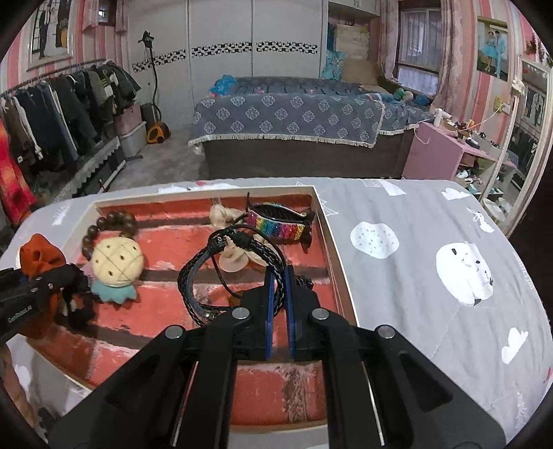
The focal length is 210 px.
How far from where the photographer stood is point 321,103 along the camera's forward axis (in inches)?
48.27

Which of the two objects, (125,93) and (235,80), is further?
(235,80)

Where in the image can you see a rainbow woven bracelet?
(280,225)

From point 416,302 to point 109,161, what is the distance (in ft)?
8.44

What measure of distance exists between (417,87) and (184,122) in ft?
11.75

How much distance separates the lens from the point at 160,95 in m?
2.56

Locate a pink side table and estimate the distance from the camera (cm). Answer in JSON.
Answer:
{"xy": [442, 152], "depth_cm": 116.1}

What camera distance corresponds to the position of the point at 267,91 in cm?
217.4

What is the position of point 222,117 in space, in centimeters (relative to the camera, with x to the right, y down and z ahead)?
(-33.3, -64.0, 119.8)

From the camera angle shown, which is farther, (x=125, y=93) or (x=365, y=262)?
(x=125, y=93)

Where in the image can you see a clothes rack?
[55, 107]

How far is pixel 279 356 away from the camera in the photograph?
14.3 cm

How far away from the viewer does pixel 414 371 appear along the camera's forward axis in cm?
4.4

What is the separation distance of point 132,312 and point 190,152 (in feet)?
7.89

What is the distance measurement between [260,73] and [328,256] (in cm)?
332.7

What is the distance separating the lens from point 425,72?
180.6 centimetres

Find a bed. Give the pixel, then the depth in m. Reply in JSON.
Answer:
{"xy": [287, 121], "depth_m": 1.286}

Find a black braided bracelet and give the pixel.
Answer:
(207, 273)

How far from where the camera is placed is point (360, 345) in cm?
6.4

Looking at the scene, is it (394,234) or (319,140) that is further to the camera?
(319,140)

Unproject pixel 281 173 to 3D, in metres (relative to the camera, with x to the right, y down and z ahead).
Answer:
(0.037, -0.345, 1.573)

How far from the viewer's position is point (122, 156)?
2003 millimetres
